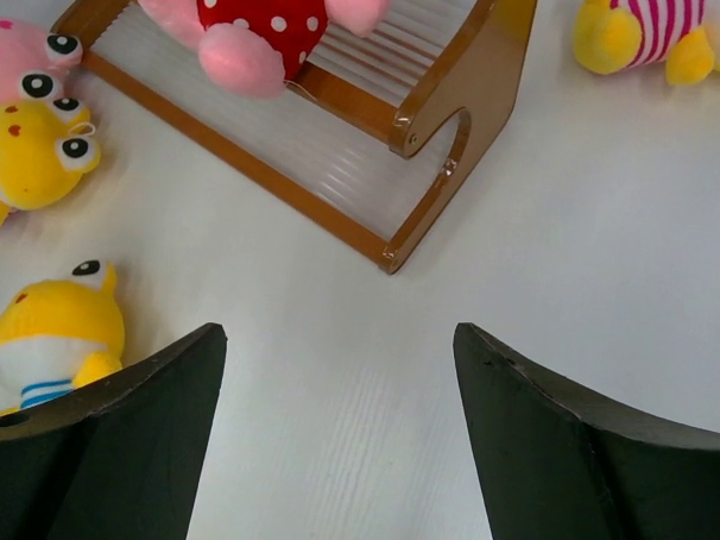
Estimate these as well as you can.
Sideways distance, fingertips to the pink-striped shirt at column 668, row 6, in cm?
Roughly 24.9 centimetres to the right.
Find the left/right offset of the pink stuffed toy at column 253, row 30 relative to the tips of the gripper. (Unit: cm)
Roughly 4.6 centimetres to the left.
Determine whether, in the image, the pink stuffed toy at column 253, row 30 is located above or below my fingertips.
The pink stuffed toy at column 253, row 30 appears above the fingertips in the image.
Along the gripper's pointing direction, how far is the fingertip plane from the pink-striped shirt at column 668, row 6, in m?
About 0.301 metres.
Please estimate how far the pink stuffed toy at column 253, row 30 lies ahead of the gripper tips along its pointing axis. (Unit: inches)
Something like 6.7 inches.
